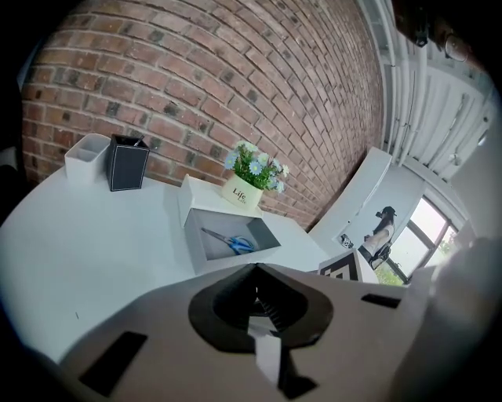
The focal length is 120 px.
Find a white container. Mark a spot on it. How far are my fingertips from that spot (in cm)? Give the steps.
Where the fingertips would meet: pixel (260, 257), depth ≈ 11.0 cm
White container: pixel (243, 195), depth ≈ 33.7 cm
Forward = object depth − fingertip depth = 33.7 − 11.0 = 22.7 cm
Right of the fingertips ≈ -3.3 cm
Down from the fingertips ≈ -7.7 cm
Straight-line distance = √(forward² + right² + down²) = √(22.7² + (-3.3)² + (-7.7)²) = 24.2 cm
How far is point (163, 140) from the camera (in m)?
0.29
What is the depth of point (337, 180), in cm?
104.2
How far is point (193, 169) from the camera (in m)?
0.39
